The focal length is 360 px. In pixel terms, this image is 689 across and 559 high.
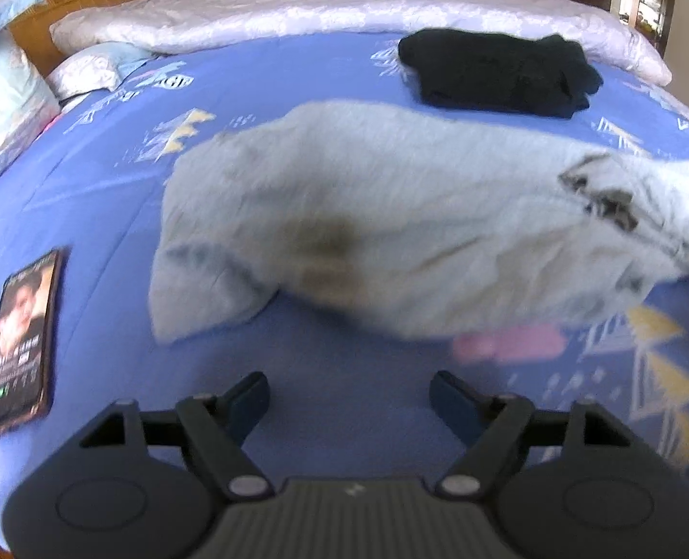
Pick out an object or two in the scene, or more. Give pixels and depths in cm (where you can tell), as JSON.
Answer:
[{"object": "pale quilt", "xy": [345, 7], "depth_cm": 66.0}, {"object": "phone", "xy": [20, 340]}, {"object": "folded black garment", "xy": [499, 72], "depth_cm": 34.0}]

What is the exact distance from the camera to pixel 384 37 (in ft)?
2.12

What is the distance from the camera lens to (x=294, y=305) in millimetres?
186

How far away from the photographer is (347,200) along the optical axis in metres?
0.21

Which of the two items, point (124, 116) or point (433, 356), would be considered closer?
point (433, 356)

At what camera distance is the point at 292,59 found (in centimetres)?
53.8

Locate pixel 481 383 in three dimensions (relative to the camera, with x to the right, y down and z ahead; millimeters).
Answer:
(62, 46, 149)

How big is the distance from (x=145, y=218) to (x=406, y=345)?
22.4 cm

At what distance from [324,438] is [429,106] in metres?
0.36

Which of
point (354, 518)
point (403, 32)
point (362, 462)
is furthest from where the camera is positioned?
point (403, 32)

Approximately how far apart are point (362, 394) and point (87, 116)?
70.0 centimetres

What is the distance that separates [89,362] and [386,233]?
0.19 m

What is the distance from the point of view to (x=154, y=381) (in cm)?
15.8

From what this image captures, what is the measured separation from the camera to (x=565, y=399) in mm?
137

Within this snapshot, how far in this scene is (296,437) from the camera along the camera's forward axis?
0.14 m

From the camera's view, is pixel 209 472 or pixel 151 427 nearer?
pixel 209 472

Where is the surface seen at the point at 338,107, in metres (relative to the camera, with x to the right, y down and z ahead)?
(-0.005, -0.131, 0.250)

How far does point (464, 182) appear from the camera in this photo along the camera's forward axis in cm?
22.4
